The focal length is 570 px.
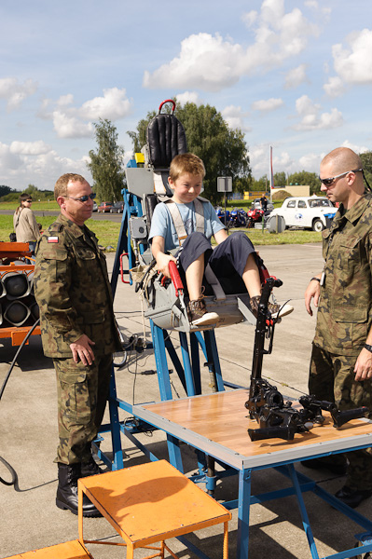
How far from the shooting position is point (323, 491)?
329cm

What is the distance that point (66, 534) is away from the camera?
337 centimetres

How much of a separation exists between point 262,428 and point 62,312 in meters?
1.42

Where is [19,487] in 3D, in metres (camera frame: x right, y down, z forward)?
(-1.15, 1.44, 3.97)

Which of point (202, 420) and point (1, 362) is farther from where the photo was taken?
point (1, 362)

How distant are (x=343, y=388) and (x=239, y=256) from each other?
105 centimetres

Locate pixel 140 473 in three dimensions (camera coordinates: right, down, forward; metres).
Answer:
(-0.22, 0.95, 2.81)

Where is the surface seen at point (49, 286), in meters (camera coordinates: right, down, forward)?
(-0.81, 0.04, 3.42)

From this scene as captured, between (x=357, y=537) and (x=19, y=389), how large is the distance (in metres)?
4.09

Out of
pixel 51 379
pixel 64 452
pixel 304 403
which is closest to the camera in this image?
pixel 304 403

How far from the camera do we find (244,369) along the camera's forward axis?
675 centimetres

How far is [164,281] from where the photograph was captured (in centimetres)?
385

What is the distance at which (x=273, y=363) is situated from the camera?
22.9 ft

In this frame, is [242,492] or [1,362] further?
[1,362]

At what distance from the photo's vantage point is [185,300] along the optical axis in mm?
3645

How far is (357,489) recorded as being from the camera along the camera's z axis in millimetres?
3658

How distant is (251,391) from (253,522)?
1.05 metres

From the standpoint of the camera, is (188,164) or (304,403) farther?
(188,164)

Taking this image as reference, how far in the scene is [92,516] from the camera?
11.6ft

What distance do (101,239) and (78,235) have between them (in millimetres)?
19923

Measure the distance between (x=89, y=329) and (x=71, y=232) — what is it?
2.08ft

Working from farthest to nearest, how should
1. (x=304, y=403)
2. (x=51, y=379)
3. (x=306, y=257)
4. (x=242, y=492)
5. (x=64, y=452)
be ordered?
(x=306, y=257) → (x=51, y=379) → (x=64, y=452) → (x=304, y=403) → (x=242, y=492)

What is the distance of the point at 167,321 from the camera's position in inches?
148
